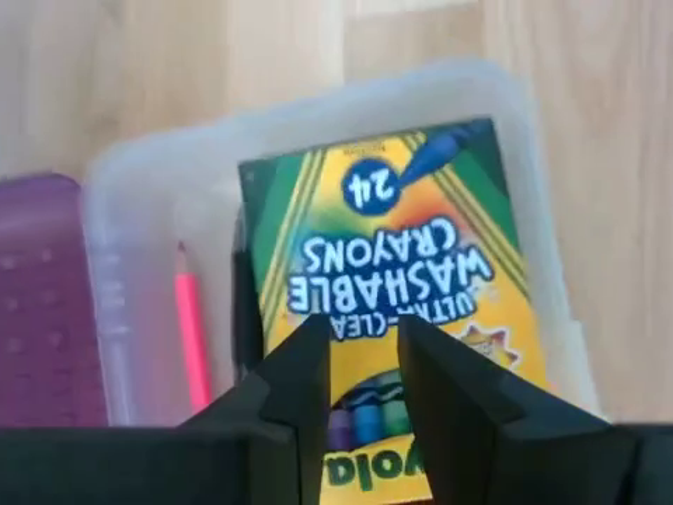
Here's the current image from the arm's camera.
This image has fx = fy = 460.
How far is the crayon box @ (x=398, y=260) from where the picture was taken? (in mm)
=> About 116 mm.
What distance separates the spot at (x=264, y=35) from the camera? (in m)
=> About 0.169 m.
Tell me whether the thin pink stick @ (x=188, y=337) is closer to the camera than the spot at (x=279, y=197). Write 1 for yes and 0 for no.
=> 0
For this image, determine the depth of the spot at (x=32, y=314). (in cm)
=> About 17.9 cm.
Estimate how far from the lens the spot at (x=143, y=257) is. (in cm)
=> About 15.2 cm.
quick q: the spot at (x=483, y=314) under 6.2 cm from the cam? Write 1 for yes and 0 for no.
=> 0
